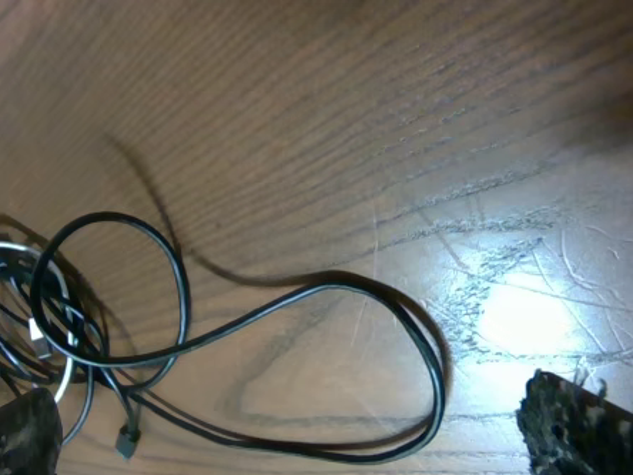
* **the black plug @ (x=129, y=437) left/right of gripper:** left
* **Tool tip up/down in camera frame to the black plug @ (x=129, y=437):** down
